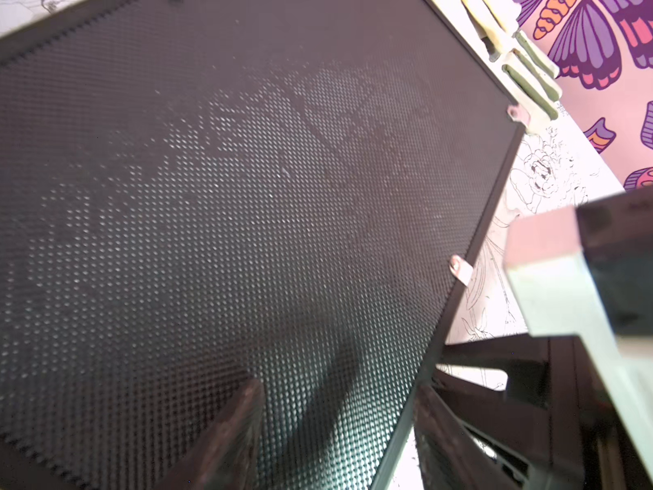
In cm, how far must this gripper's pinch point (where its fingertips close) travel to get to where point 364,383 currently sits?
3.4

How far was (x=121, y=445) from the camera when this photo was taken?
0.091m

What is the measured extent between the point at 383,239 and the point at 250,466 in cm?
9.9

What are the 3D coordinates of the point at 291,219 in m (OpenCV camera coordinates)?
(-0.015, -0.011, 0.122)

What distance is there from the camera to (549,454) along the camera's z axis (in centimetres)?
10.1

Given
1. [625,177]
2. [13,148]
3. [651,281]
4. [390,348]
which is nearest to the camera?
[651,281]

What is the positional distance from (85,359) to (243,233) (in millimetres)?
61

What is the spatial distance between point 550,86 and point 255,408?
0.454 meters

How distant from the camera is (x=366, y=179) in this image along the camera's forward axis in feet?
0.473

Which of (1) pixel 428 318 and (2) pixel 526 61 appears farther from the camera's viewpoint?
(2) pixel 526 61

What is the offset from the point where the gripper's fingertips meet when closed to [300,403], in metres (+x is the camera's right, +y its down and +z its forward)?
(-0.015, 0.012, 0.019)

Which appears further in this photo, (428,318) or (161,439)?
(428,318)

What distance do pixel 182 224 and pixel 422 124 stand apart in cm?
14.9

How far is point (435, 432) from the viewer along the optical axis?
7.3cm

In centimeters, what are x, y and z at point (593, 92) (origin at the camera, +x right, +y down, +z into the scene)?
(36.6, -19.6, 35.6)

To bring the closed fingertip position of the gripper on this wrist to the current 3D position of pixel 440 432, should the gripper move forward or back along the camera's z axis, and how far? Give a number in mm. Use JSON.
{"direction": "back", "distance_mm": 26}

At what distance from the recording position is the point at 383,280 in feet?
0.435

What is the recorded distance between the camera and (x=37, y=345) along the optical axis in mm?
86

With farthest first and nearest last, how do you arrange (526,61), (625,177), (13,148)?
(625,177)
(526,61)
(13,148)

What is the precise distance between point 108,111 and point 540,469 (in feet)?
0.658

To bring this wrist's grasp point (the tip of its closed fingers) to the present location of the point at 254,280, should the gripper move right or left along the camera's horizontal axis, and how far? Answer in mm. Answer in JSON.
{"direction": "left", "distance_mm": 33}

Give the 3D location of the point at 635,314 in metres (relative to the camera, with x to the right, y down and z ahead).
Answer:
(0.080, 0.017, 0.068)

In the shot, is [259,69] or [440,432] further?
[259,69]

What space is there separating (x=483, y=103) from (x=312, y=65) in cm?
14.2

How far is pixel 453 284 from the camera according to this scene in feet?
0.487

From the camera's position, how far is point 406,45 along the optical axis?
7.37 inches

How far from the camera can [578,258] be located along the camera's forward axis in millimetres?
70
